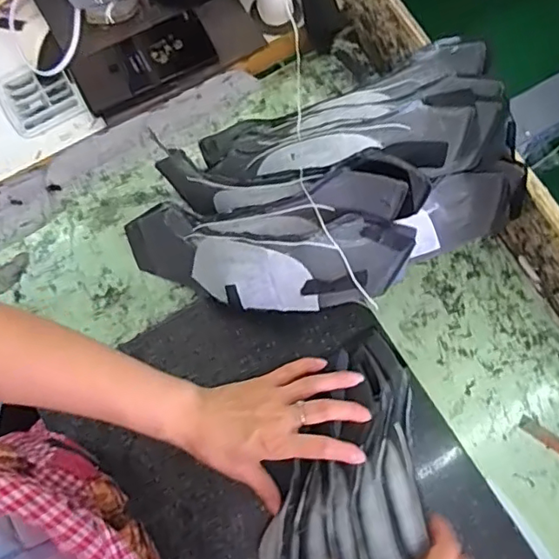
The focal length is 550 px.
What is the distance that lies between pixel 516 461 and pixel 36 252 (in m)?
0.569

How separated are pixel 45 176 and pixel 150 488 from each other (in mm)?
369

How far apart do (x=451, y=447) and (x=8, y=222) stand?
0.543m

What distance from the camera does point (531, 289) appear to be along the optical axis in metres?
0.599

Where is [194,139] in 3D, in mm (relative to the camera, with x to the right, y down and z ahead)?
(-99, -163, 677)

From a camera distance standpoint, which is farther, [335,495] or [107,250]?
[107,250]

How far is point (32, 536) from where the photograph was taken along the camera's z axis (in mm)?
280

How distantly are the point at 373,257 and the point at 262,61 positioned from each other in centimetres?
32.5

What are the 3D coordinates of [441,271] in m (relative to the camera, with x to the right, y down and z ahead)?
(0.181, -0.008, 0.610)

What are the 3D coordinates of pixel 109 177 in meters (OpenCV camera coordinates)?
(-0.195, -0.115, 0.666)

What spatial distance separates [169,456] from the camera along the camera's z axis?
0.543 m

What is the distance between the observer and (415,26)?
1.941 feet

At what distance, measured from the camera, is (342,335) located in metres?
0.565

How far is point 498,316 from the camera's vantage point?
0.591 metres

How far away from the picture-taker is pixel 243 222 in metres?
0.533

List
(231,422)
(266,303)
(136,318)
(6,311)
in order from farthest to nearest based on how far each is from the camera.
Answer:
(136,318) > (266,303) > (231,422) > (6,311)

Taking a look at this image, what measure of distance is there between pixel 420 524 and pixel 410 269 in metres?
0.274

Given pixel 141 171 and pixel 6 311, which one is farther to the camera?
pixel 141 171

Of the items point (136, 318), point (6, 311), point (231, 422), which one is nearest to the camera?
point (6, 311)

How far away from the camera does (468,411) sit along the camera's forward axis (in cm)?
56.2

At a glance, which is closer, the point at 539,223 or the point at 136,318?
the point at 539,223

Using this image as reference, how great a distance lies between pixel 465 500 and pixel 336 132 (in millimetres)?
381

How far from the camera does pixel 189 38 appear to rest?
2.158ft
